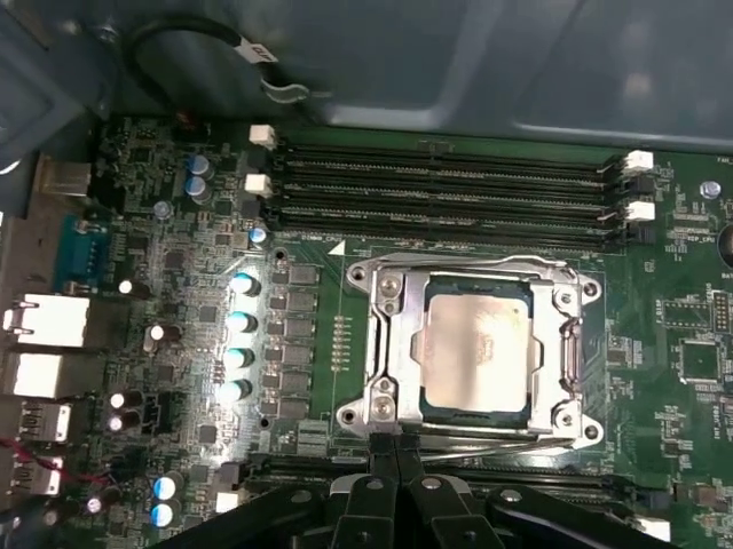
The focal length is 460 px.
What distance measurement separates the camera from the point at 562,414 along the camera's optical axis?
6.66 inches

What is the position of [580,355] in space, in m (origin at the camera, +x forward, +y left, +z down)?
(0.175, -0.084, 0.029)

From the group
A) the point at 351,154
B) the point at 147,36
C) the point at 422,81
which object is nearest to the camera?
the point at 147,36

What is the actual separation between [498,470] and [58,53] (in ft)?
0.65

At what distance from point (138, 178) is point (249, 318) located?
0.252 ft

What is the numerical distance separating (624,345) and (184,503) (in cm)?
18.1

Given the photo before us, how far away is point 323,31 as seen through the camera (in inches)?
5.62

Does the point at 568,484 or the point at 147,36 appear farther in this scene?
the point at 568,484

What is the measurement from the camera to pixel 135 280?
175 mm

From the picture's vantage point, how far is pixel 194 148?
0.19m

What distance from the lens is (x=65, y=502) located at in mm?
165

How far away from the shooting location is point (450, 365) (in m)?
0.17

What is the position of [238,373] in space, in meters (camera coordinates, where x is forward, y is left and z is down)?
(0.176, 0.048, 0.036)

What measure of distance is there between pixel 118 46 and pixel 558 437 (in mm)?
205

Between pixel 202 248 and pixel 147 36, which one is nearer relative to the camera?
pixel 147 36

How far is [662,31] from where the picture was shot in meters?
0.13

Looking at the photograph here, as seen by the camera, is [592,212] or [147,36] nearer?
[147,36]

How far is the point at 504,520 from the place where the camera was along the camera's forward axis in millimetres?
104

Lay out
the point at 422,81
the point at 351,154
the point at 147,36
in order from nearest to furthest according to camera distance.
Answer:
the point at 147,36
the point at 422,81
the point at 351,154

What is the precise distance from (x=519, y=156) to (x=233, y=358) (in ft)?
0.46

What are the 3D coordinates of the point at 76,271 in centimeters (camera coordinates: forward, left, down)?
(17.3, 11.0, -0.3)

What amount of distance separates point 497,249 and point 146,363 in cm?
14.7

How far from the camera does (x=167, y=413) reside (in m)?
0.17
